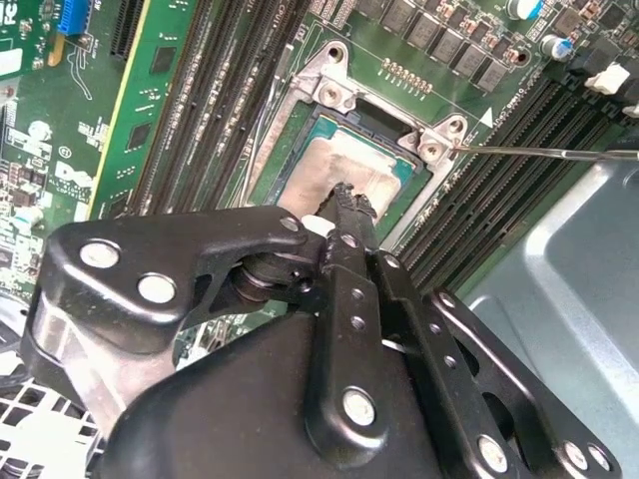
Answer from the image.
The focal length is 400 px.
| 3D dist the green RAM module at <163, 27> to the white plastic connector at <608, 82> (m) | 0.148 |
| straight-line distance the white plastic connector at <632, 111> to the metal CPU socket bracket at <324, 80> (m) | 0.112 |
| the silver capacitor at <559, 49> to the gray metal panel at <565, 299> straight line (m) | 0.095 |
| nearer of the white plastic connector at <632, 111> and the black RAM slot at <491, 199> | white plastic connector |
